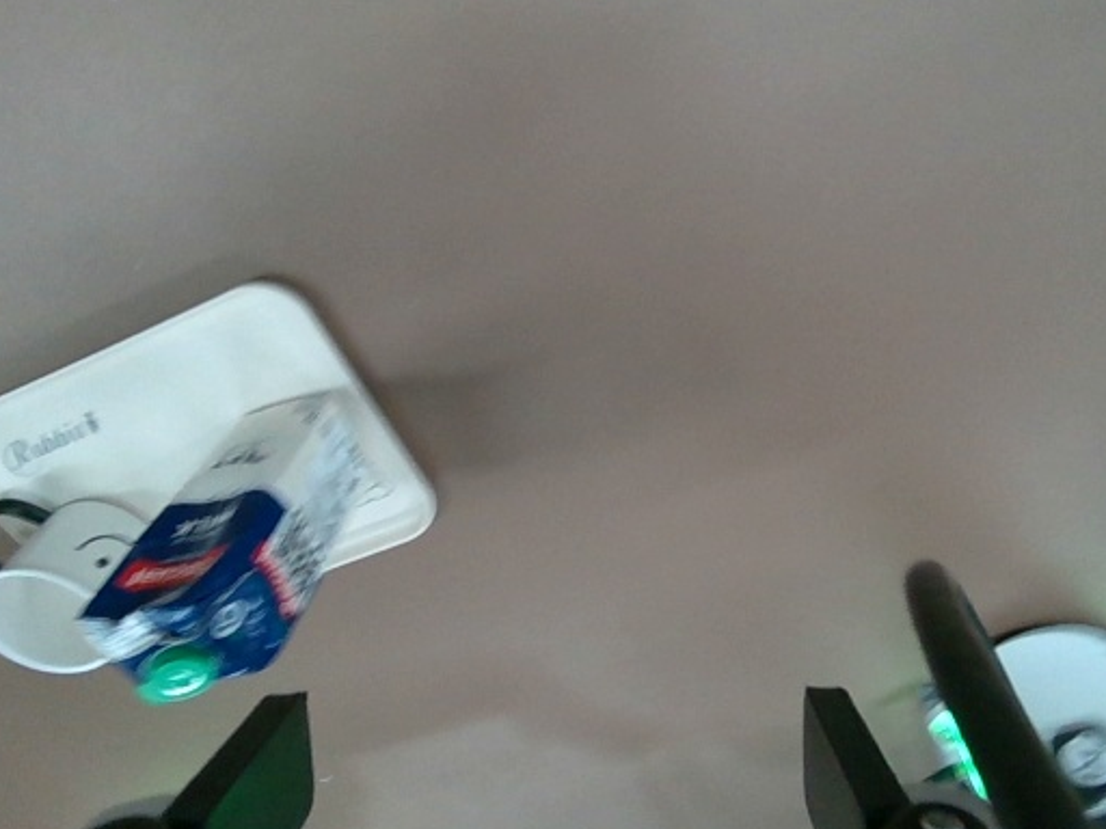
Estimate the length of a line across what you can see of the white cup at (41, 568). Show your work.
Actual size ~ 10.6 cm
Endpoints: (14, 661), (59, 508)
Size in the image = sqrt((59 - 14)**2 + (661 - 508)**2) = 159 px
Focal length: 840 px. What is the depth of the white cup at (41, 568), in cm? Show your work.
Distance = focal length * actual size / size in the image = 840 * 10.6 / 159 = 56.0 cm
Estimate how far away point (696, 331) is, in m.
0.554
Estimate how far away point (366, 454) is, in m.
0.596
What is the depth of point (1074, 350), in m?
0.560
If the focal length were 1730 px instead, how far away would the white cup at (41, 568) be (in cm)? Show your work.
Distance = focal length * actual size / size in the image = 1730 * 10.6 / 159 = 115.3 cm
